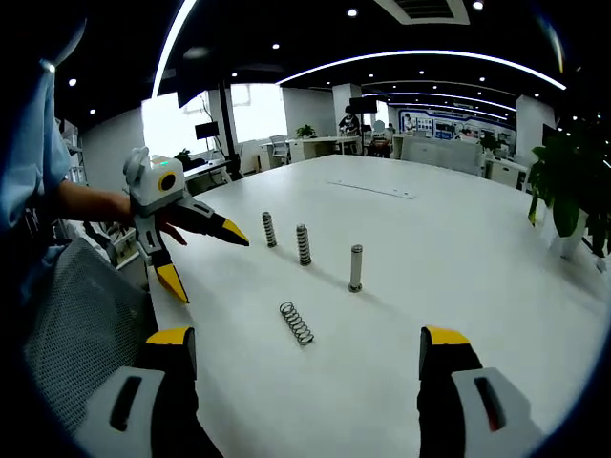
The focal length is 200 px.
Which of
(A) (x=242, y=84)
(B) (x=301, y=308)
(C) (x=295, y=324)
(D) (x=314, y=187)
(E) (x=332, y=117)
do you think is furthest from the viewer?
(E) (x=332, y=117)

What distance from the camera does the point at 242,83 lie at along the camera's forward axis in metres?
3.75

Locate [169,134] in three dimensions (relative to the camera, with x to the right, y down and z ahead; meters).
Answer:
(-2.991, -2.193, 3.121)

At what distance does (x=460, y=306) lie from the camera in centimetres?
17.4

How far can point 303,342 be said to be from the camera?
6.79 inches

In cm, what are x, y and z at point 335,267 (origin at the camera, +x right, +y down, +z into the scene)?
(3.6, 4.3, 27.2)

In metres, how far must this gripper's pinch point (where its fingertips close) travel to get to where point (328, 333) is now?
0.07

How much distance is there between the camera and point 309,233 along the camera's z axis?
0.36m

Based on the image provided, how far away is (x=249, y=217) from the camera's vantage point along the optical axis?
46.2cm

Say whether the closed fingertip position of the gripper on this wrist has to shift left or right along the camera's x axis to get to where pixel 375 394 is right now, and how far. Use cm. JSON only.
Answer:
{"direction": "right", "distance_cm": 4.9}

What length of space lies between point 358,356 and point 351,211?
323 mm

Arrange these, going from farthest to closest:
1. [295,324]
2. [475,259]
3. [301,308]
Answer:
[475,259]
[301,308]
[295,324]

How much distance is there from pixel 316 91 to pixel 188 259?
6655 millimetres

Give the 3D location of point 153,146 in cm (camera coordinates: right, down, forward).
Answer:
(-328.6, -189.7, 297.0)

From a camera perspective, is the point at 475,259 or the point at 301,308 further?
the point at 475,259

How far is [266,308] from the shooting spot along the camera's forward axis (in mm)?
217

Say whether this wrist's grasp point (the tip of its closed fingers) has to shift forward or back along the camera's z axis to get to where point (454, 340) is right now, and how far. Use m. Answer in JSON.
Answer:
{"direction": "back", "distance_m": 0.057}

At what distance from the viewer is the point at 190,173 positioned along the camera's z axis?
92.4cm

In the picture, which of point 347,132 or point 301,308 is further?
point 347,132

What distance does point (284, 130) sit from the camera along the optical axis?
496.5cm

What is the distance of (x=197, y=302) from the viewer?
227 millimetres

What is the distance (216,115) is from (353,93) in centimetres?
383.3

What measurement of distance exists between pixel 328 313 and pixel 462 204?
1.554ft

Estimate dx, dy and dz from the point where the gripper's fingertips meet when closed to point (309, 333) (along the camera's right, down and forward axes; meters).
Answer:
(-0.004, 0.030, 0.050)

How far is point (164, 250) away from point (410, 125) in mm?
7331

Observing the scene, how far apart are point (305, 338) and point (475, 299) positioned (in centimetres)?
21.0

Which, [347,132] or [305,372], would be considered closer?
[305,372]
